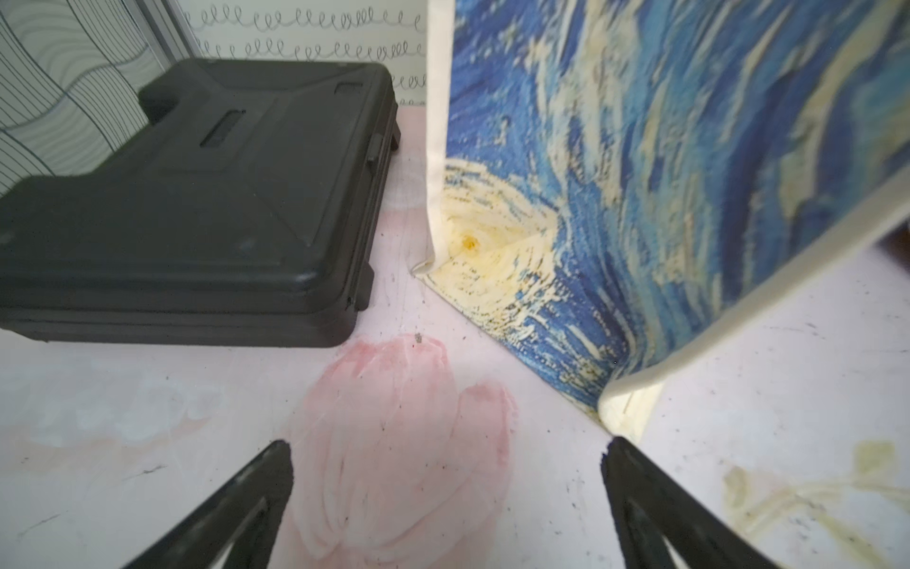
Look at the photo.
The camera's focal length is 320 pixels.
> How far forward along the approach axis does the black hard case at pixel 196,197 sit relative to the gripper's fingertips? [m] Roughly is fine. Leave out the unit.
0.10
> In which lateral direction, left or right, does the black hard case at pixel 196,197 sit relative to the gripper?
left
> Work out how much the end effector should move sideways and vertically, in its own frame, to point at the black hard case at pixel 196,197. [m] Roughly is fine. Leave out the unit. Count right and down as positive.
(-0.13, -0.05)
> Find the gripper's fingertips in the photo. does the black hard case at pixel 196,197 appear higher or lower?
higher
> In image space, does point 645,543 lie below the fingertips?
yes
